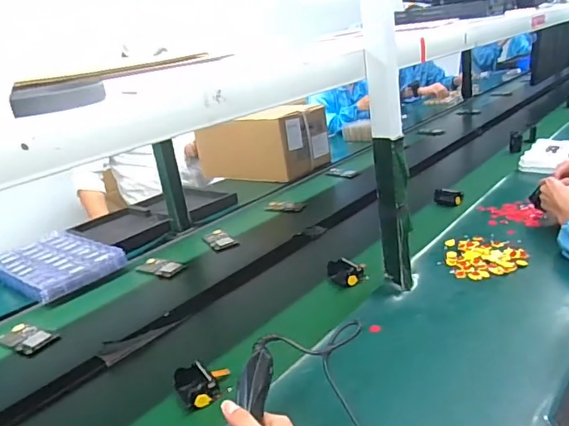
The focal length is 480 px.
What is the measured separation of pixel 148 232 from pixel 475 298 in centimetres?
86.4

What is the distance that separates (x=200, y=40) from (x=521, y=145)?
1.188 m

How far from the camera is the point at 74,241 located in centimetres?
134.8

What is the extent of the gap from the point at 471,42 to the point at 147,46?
1.042m

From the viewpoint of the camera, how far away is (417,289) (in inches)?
36.36

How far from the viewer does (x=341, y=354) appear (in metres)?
0.775

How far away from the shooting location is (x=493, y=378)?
26.75 inches

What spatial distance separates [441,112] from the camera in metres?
2.667

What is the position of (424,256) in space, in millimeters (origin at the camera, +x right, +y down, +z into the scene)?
(304, 93, 1022)

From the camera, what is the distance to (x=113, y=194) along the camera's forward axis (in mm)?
2085

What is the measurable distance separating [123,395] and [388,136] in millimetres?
655

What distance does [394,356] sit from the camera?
0.757 meters

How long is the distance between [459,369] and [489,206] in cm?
64.5

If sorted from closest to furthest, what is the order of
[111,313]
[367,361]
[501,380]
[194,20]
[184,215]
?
[501,380], [367,361], [111,313], [184,215], [194,20]

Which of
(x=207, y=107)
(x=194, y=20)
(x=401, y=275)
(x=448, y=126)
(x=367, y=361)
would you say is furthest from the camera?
(x=448, y=126)

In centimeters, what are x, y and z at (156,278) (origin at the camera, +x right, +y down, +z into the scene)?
(-29.4, 15.1, 114.2)

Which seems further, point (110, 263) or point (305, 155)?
point (305, 155)

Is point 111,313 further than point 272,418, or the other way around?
point 111,313

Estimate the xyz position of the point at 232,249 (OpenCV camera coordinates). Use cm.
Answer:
(-13.5, 9.6, 128.9)

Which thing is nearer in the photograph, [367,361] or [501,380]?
[501,380]

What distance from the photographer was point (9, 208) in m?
1.750

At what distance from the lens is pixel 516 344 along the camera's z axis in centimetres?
75.5

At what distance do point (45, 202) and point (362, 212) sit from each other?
47.34 inches
